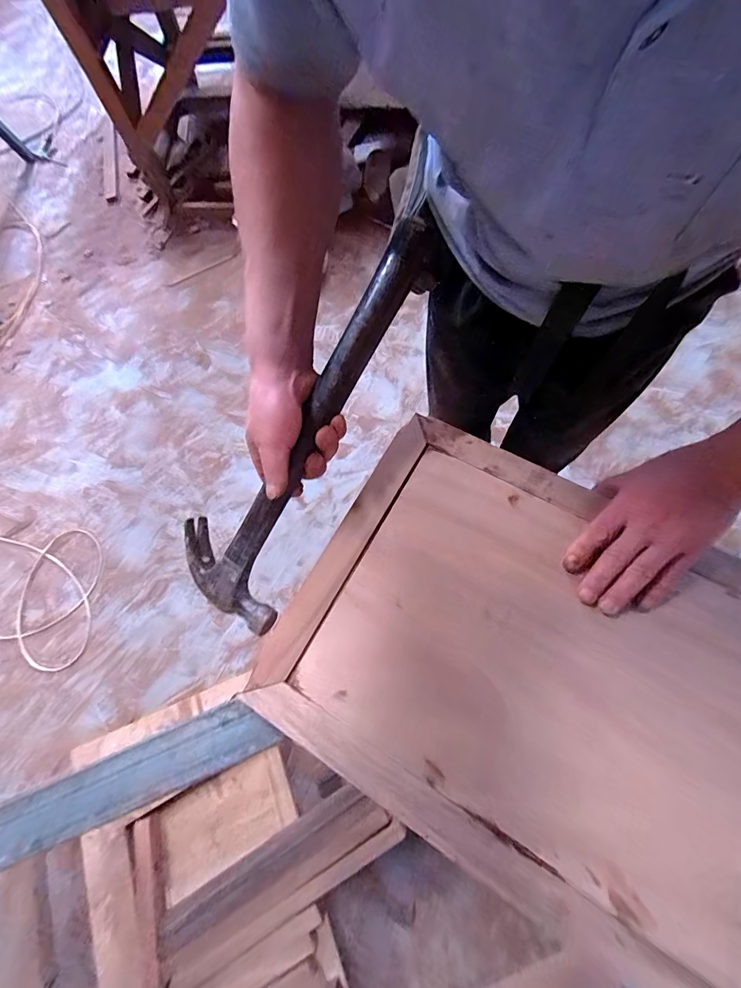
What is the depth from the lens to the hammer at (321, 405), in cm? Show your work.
Opposite edges: (424, 206), (247, 628)
Physical size across the line of sight ≈ 44.5 cm
Size in the image = √((424 − 247)² + (628 − 206)²) = 458 px
Focal length ≈ 390 px
Distance = focal length × physical size ÷ size in the image = 390 × 44.5 ÷ 458 = 37.9 cm
